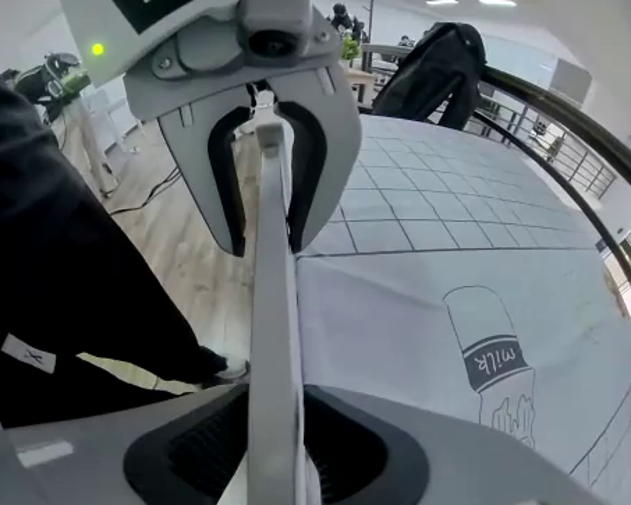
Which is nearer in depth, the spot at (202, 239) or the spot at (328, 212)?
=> The spot at (328, 212), I think.
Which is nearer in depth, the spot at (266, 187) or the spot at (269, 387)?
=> The spot at (269, 387), I think.
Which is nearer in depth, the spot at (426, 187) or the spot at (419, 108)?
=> The spot at (426, 187), I think.
